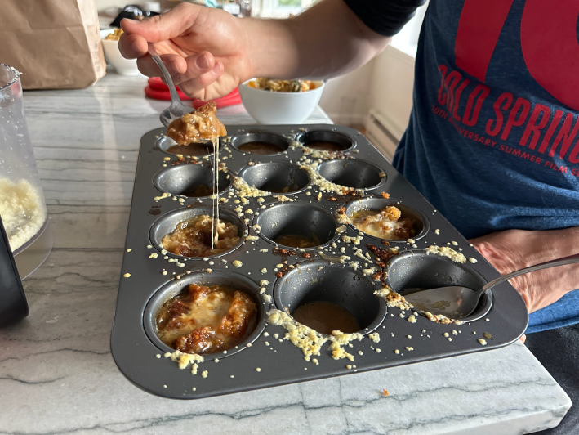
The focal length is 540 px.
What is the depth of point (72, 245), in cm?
40.7
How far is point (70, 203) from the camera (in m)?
0.46
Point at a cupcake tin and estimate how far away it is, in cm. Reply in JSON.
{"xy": [304, 271], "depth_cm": 37.9}
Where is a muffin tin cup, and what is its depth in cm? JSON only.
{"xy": [205, 281], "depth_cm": 36.6}
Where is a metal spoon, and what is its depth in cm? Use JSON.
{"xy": [175, 98], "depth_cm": 47.8}
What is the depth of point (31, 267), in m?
0.37
